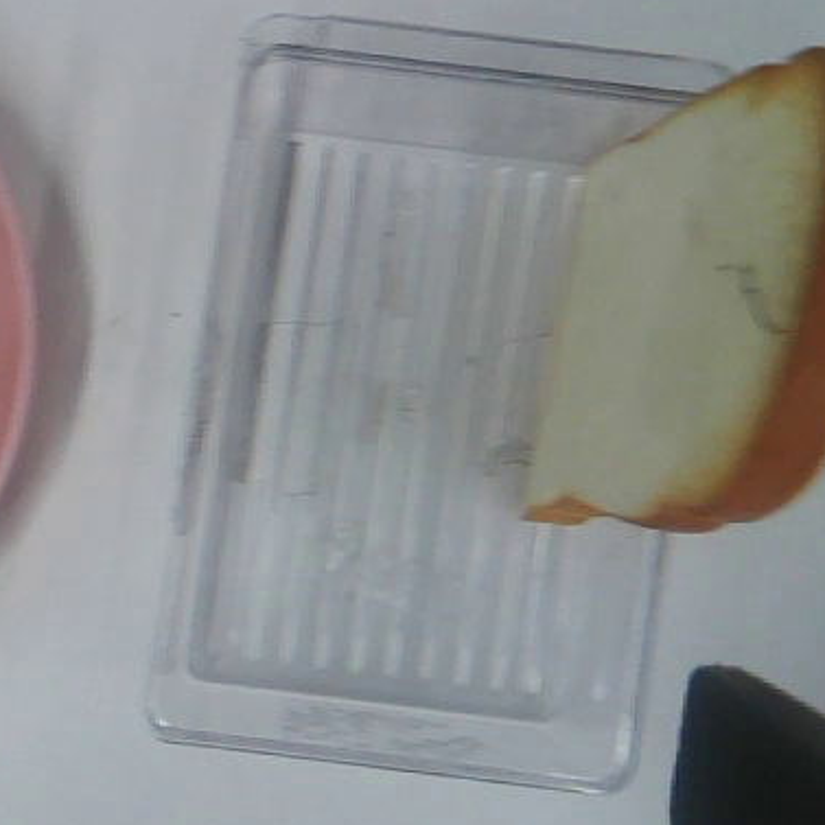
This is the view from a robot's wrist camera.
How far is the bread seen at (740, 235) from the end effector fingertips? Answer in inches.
6.7

